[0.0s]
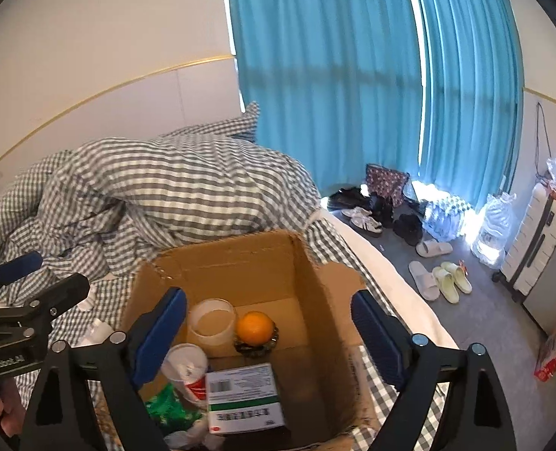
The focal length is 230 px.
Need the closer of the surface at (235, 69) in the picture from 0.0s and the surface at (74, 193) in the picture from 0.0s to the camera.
The surface at (74, 193) in the picture from 0.0s
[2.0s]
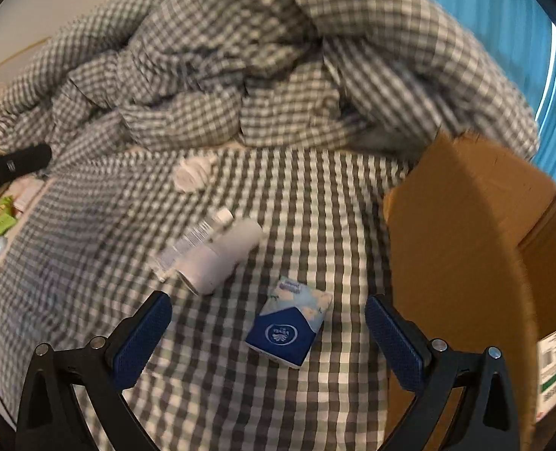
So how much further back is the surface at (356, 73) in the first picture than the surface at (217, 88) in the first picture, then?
218 mm
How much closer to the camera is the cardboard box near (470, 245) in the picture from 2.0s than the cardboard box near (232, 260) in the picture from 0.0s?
252 mm
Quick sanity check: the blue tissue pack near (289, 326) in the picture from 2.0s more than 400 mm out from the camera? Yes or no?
No
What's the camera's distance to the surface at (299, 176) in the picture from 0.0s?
475 mm
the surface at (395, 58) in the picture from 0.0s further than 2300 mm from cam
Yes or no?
No
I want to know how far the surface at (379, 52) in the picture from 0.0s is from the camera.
1258 mm
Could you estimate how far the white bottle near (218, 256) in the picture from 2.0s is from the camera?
219 mm
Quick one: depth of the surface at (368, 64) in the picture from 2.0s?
227 mm
